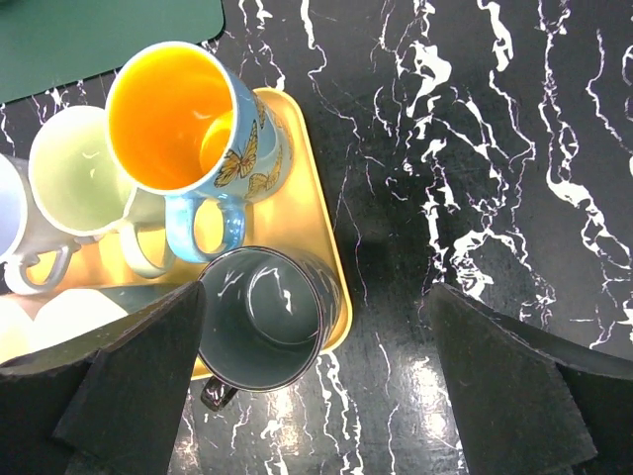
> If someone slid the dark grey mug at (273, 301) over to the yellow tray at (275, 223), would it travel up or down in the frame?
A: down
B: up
B
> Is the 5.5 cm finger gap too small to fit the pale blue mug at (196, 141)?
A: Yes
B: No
A
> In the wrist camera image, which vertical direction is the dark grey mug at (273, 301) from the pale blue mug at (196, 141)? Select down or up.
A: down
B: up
A
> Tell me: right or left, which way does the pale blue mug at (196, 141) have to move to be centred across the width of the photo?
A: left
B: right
B
